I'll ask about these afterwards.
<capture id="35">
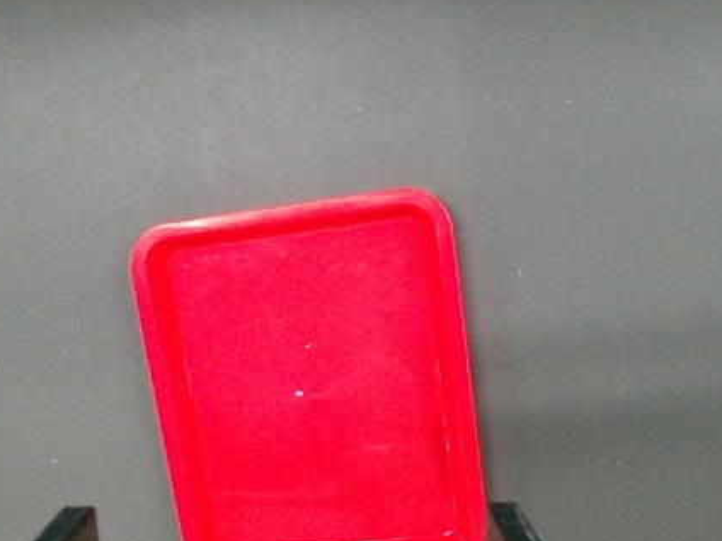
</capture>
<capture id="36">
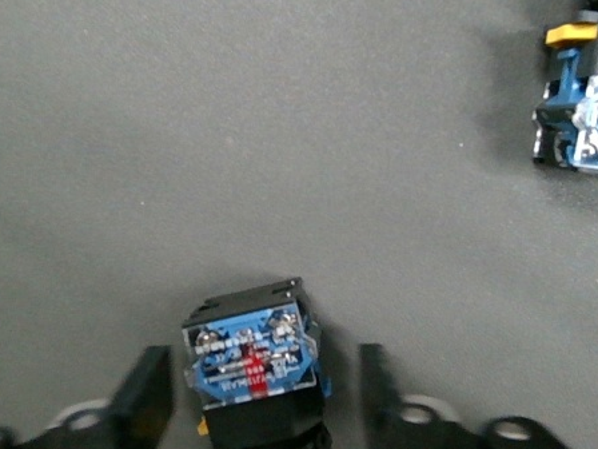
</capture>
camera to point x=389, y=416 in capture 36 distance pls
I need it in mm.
120 mm

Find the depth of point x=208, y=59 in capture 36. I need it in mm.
158 mm

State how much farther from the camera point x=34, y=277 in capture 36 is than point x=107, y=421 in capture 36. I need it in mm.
52 mm

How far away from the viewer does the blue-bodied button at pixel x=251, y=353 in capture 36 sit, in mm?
144 mm

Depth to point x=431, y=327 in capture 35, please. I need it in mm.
560 mm

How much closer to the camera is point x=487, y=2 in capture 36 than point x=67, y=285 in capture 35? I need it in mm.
420 mm

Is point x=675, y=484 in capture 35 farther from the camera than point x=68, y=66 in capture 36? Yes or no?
yes

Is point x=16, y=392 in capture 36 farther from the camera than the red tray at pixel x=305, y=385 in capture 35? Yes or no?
no

